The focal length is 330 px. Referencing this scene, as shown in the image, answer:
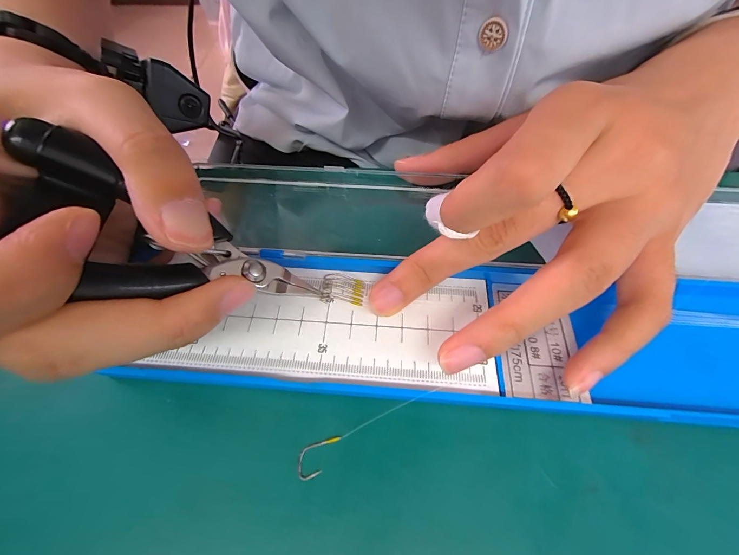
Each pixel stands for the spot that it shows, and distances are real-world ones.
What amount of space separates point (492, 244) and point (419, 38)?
0.100 m

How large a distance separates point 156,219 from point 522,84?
0.161 meters

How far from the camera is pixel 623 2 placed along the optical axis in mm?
140

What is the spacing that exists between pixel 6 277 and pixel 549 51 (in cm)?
19.6

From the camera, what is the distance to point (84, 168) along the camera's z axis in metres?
0.097

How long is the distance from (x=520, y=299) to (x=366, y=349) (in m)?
0.057

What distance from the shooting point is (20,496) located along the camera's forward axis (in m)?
0.218

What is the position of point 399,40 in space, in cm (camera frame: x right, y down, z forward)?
(1.4, -10.6, 14.7)

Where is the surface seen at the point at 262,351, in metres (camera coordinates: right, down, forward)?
(-0.041, 0.028, 0.126)

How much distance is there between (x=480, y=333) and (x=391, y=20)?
0.138 meters

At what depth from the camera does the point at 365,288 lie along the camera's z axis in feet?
0.458

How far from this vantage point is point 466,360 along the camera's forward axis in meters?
0.105

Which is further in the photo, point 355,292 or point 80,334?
point 355,292

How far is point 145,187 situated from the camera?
89 mm

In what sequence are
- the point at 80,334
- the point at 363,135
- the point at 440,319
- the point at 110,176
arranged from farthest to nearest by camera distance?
the point at 363,135 → the point at 440,319 → the point at 110,176 → the point at 80,334

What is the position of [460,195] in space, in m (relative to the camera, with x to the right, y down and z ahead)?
(0.029, -0.026, 0.104)

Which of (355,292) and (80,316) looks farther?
(355,292)

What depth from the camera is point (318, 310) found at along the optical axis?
0.443 ft

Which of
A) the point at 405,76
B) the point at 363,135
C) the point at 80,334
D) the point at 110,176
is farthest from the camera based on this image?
the point at 363,135

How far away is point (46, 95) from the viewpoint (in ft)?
0.328

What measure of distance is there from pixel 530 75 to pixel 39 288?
18.9cm

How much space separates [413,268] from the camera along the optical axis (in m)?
0.127

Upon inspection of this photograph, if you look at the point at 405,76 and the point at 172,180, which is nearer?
the point at 172,180
